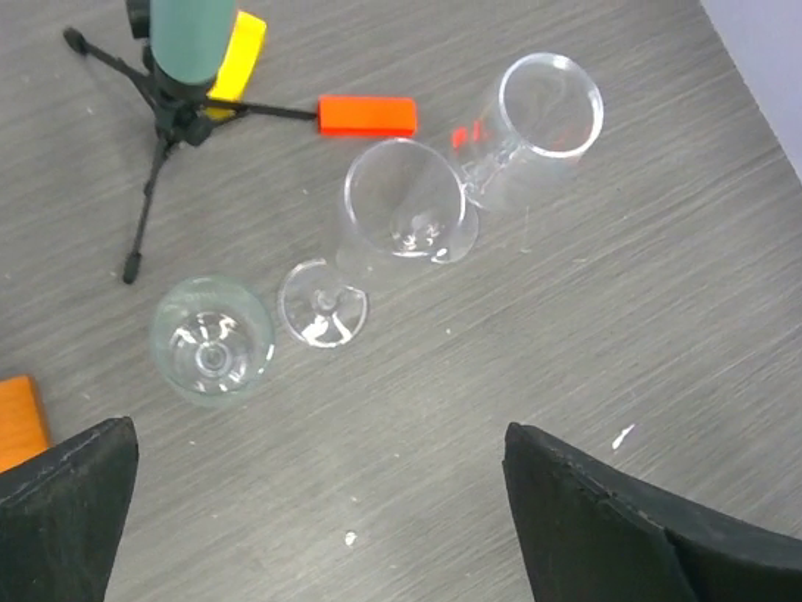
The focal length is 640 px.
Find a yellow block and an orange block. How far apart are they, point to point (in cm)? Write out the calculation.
Yellow block: pixel (253, 36), depth ~ 47.5 cm
Orange block: pixel (353, 117), depth ~ 48.9 cm
Gap across the image ~ 9.4 cm
Depth gap = 48.9 - 47.5 = 1.4 cm
Straight-line distance = sqrt(gap across the image**2 + depth gap**2) = sqrt(9.4**2 + 1.4**2) = 9.5 cm
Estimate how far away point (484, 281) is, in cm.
50.3
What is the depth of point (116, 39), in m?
0.477
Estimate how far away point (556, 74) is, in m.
0.337
